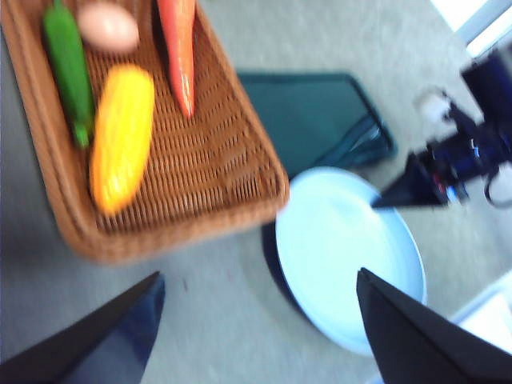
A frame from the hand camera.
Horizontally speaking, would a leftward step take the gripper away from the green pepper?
no
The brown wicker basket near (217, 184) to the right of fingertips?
no
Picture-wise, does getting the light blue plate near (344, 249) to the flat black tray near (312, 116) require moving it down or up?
up
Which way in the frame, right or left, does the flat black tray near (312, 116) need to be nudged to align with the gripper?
left
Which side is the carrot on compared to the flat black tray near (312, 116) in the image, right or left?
left
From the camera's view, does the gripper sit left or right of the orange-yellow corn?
right
